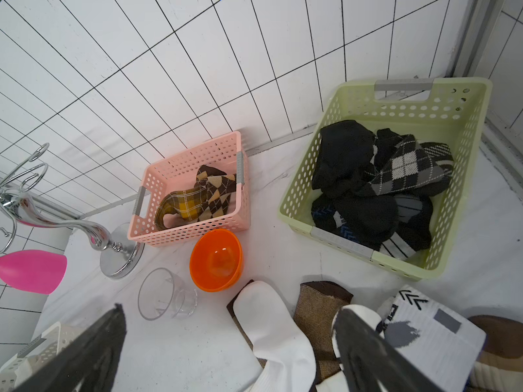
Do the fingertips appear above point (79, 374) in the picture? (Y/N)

Y

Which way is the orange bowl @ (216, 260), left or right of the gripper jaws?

left

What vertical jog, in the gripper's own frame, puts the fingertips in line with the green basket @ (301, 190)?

3.4 inches down

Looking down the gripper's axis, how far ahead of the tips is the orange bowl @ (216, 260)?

around 11.2 inches

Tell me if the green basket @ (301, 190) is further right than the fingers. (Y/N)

Y

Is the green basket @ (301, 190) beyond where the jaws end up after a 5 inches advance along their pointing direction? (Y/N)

Y

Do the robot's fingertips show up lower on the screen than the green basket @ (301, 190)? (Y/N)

Y

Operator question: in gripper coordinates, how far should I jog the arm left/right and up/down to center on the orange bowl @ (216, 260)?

1.2 inches left, 8.8 inches down

